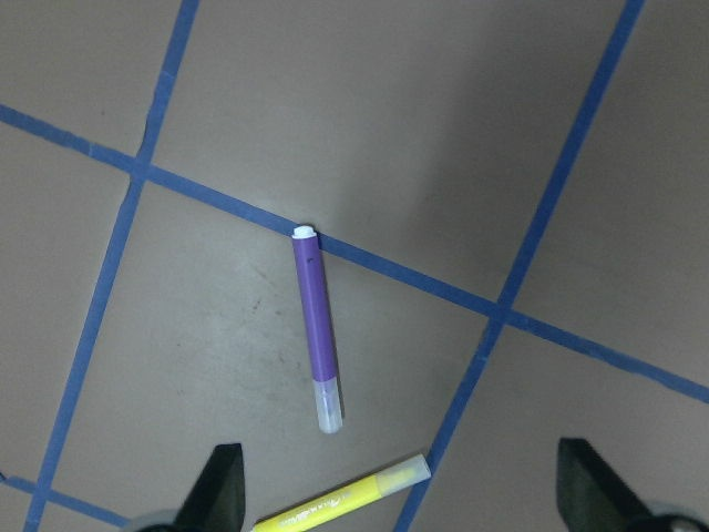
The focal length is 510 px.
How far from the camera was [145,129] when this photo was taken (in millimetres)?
295

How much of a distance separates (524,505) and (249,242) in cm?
24.7

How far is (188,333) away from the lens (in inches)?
12.53

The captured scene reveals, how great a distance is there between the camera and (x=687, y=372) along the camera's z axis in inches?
12.49

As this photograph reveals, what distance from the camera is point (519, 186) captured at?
0.974ft

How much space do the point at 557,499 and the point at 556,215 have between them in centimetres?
19.0

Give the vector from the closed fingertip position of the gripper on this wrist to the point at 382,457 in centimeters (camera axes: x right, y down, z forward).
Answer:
(0.3, 6.6, 17.2)

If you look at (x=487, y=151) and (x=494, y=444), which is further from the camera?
(x=494, y=444)

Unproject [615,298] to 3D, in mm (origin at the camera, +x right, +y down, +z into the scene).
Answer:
(154, 20, 309)

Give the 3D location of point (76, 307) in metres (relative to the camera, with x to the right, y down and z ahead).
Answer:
(-0.174, 0.026, 0.316)

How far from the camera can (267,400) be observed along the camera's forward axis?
0.326 meters

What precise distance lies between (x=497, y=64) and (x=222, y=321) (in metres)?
0.220

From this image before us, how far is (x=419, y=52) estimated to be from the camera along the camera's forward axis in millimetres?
284

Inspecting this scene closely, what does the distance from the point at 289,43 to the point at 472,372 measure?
0.729 feet

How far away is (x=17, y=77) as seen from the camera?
0.290 metres

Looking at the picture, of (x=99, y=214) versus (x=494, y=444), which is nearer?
(x=99, y=214)

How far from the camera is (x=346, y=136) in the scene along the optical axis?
0.963ft

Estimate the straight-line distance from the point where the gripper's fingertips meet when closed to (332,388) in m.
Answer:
0.158

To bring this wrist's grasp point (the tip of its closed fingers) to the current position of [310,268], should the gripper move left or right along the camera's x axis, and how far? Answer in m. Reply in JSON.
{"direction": "left", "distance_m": 0.040}

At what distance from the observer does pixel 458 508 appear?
1.110 ft

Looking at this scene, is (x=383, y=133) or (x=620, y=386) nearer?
(x=383, y=133)

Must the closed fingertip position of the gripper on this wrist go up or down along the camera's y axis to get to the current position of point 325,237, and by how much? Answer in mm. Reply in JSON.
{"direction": "up", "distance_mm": 75}

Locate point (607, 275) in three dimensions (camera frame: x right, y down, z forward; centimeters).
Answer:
(14.8, 0.6, 30.6)

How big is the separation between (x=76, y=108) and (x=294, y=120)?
0.125 meters

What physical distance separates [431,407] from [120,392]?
0.199 meters
